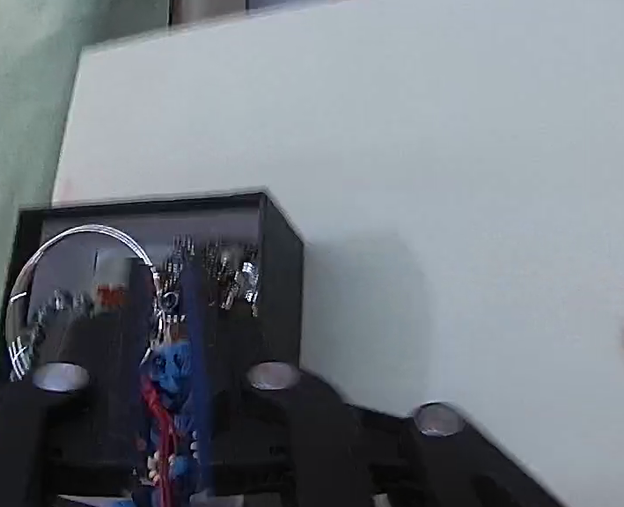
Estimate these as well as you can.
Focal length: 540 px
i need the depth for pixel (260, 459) 7.6 centimeters
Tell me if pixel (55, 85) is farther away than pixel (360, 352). yes
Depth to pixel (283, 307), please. 19.7 centimeters
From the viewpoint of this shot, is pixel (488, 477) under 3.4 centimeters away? no
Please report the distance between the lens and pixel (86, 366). 8.5 centimeters
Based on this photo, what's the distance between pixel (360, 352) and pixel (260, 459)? 14.4 centimeters
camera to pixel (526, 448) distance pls 19.1 centimeters
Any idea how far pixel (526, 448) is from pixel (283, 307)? 11.3 centimeters
